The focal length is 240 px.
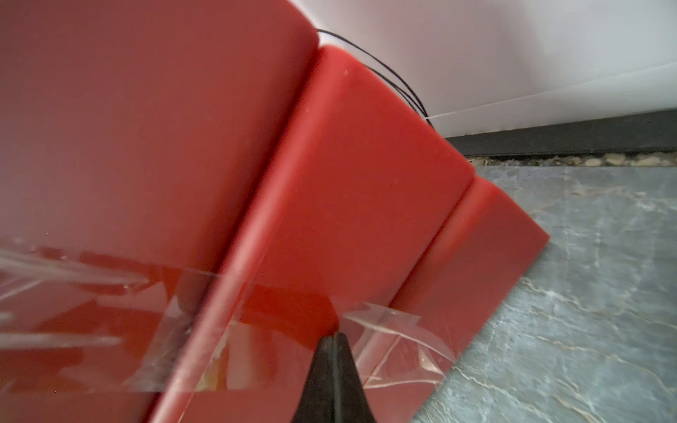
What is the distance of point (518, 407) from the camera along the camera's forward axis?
0.389 feet

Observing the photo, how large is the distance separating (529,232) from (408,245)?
76mm

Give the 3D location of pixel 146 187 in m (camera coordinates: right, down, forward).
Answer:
(-0.048, -0.005, 0.061)

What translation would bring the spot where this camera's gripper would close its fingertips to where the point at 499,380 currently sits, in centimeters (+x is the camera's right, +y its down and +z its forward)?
(9.0, 3.5, 3.3)

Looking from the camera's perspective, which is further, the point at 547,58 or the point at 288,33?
the point at 547,58

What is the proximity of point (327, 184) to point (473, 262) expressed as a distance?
0.282 feet

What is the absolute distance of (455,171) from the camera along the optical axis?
3.56 inches

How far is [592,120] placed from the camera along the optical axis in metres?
0.151

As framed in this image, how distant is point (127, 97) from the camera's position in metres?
0.053

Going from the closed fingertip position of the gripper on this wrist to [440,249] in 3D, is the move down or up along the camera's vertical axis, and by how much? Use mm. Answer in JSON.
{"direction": "up", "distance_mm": 35}

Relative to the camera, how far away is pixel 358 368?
111mm

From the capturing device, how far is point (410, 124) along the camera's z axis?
7.5 centimetres

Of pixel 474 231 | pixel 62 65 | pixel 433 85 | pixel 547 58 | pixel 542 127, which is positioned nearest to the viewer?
pixel 62 65

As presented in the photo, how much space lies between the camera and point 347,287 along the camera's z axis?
9.0 cm

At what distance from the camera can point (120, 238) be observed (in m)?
0.063

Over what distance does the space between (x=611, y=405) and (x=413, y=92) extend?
8.76 inches

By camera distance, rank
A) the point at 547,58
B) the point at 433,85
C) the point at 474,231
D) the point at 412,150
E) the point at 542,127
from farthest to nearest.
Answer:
the point at 433,85, the point at 542,127, the point at 547,58, the point at 474,231, the point at 412,150

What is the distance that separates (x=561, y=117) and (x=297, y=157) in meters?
0.202

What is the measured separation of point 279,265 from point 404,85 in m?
0.212

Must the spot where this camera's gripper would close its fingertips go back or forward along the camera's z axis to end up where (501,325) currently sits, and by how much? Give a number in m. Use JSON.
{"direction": "forward", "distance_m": 0.040}

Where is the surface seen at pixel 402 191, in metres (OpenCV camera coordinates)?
(0.025, -0.006, 0.084)

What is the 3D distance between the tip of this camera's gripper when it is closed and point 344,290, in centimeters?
2.3

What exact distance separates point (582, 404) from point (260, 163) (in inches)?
6.40

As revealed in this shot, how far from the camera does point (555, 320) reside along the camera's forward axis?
119 millimetres

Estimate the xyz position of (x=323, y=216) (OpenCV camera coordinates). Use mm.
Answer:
(-3, 2, 75)

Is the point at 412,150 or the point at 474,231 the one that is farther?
the point at 474,231

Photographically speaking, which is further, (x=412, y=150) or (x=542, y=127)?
(x=542, y=127)
